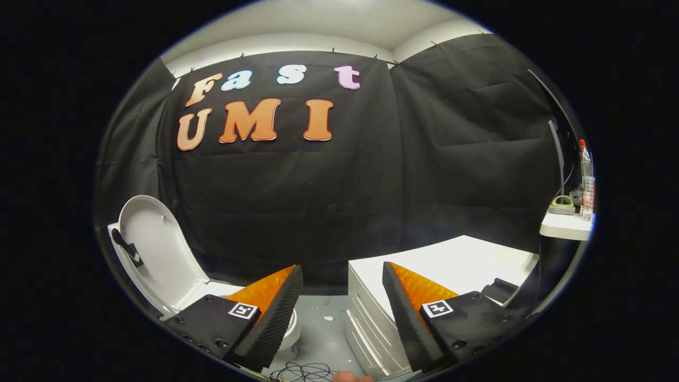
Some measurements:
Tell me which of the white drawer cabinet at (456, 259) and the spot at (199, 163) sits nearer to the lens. Should be the white drawer cabinet at (456, 259).
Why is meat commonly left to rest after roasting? Resting allows the juices to redistribute, so that the meat stays moist when it is carved.
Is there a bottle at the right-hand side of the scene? Yes, there is.
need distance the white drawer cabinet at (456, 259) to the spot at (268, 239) Roughly 104.2 centimeters.
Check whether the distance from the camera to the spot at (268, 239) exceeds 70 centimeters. yes
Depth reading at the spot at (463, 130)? 77.0 centimeters, roughly.
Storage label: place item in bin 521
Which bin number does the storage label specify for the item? The label specifies bin 521.
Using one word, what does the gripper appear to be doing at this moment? Approaching
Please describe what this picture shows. A fisheye view shows a two-fingered gripper with orange and black fingers in front of a white toilet with its lid up and a white cabinet, with black fabric and colourful letters on the wall behind.
